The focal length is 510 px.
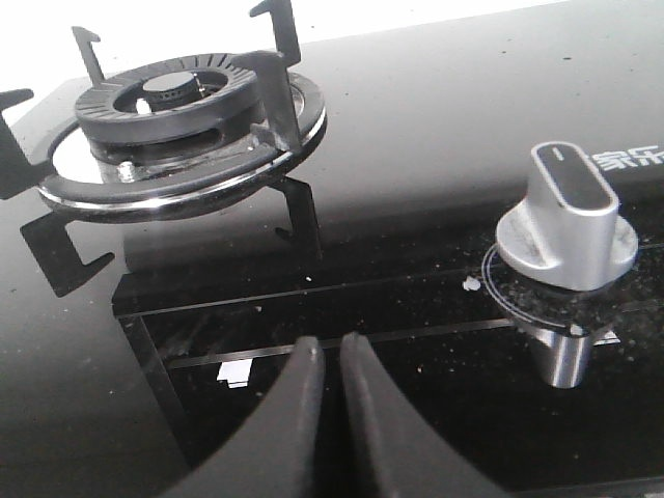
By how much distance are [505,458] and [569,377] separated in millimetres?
33

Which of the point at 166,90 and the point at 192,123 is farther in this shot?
the point at 166,90

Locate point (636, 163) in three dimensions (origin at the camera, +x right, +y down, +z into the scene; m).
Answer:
(0.136, -0.029, 0.231)

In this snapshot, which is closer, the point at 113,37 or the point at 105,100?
the point at 105,100

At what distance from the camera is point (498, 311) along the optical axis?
0.172 meters

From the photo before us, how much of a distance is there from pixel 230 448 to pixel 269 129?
0.221 metres

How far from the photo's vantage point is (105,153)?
0.977 ft

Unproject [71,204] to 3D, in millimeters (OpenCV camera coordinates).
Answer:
(-139, -12, 273)

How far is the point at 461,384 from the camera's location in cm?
15.2

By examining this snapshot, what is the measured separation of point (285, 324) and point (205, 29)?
479 mm

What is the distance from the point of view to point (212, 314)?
7.68 inches

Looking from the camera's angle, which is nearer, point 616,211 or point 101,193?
point 616,211

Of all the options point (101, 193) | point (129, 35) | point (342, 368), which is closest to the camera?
point (342, 368)

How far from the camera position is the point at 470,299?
179mm

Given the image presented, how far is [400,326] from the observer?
0.574 feet

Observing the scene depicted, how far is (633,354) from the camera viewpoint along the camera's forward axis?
151 mm

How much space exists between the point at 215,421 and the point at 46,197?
196 mm

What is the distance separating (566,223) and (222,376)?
0.390ft

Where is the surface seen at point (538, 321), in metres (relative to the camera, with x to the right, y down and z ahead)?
(0.067, 0.030, 0.166)

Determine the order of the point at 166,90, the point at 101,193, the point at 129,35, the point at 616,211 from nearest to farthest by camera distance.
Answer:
1. the point at 616,211
2. the point at 101,193
3. the point at 166,90
4. the point at 129,35

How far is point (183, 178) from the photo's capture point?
26.5 cm

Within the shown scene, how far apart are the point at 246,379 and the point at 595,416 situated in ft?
0.334

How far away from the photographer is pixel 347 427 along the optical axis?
0.093 metres
